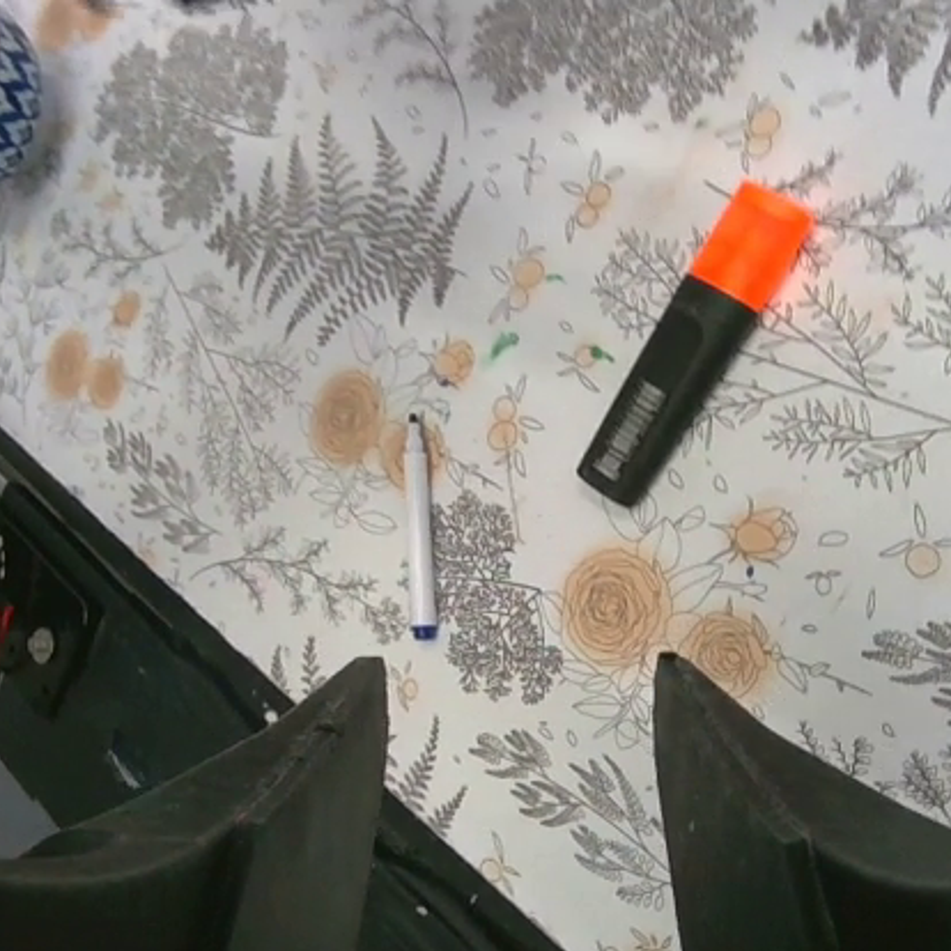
The bright orange cap sits 27.0 cm from the camera.
From the hand's current position, the bright orange cap is to the right.
